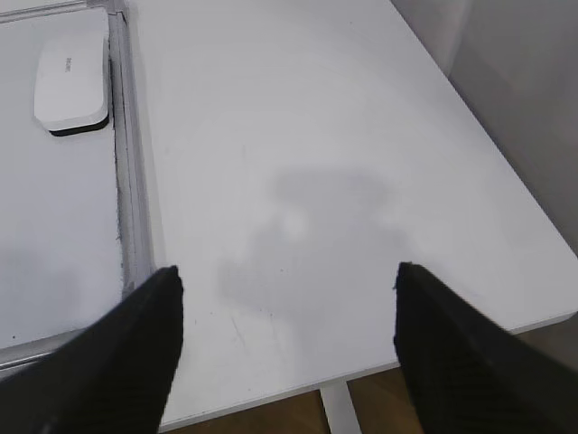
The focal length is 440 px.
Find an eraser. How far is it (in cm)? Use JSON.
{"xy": [69, 80], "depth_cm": 41.6}
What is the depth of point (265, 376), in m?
0.293
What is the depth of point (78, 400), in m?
0.065
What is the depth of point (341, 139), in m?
0.419
